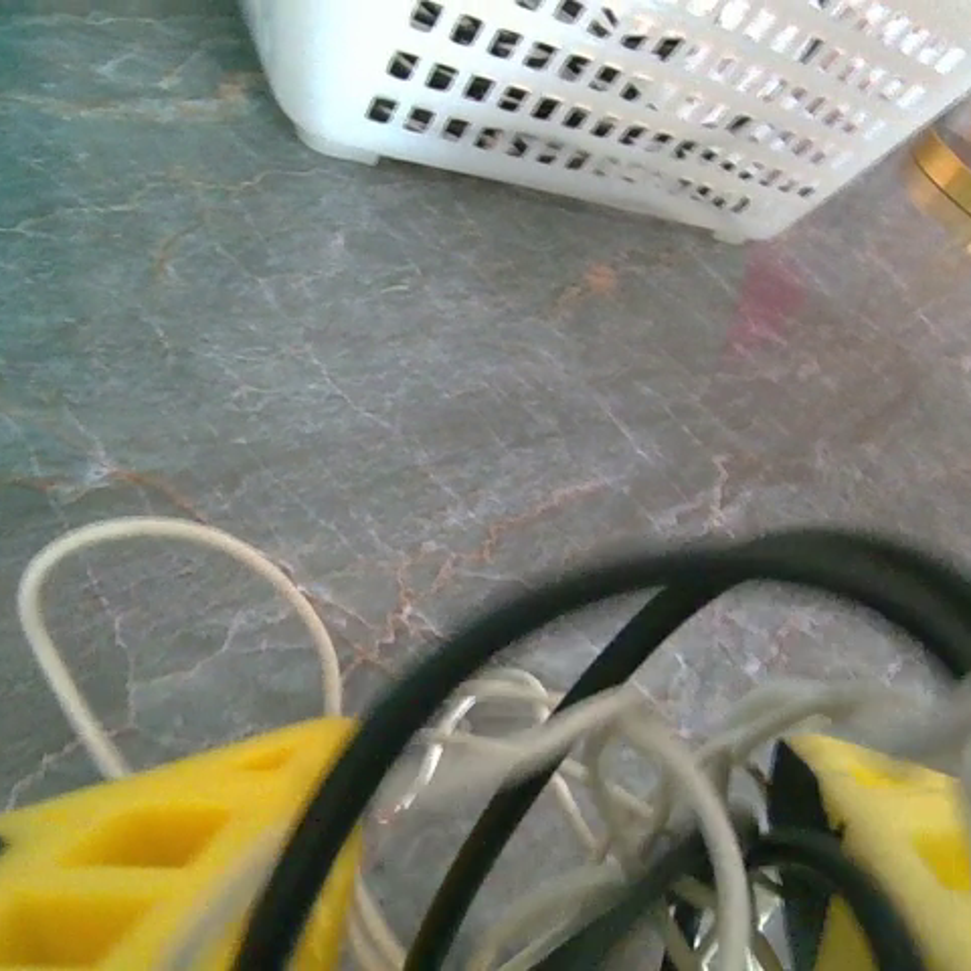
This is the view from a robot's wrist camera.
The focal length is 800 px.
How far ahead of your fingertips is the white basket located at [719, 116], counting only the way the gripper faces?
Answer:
roughly 18.9 cm
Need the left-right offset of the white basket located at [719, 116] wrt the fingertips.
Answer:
4.4 cm to the right
